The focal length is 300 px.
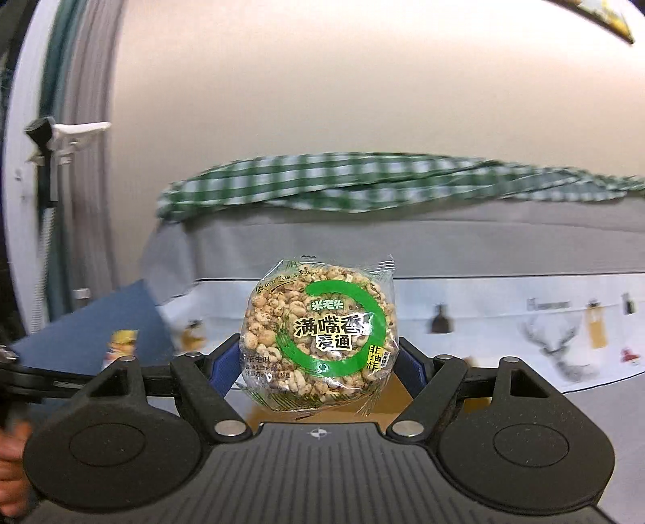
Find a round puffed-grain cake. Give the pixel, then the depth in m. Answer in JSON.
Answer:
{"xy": [319, 331], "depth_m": 0.114}

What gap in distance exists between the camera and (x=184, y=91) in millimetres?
782

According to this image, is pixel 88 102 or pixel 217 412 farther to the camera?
pixel 88 102

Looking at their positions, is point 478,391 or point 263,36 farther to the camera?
point 263,36

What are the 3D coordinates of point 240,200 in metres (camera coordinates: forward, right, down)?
(0.653, -0.180, -0.161)

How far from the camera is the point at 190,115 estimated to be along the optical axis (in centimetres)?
79.9

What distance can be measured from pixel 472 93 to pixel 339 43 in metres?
0.41

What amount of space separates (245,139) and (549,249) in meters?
0.87

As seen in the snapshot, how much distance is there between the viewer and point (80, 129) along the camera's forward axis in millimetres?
525

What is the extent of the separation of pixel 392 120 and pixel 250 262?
528 millimetres

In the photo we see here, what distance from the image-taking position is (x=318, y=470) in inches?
1.79

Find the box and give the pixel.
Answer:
[393, 397]

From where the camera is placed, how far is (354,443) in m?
0.05

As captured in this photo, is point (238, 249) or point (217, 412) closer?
point (217, 412)

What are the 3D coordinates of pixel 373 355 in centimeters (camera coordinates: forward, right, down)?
(11.0, 2.1, 3.2)

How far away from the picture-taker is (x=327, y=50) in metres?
0.71

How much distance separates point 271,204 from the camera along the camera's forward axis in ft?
2.13

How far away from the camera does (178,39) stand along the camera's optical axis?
73.7 cm

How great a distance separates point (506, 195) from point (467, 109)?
291 mm
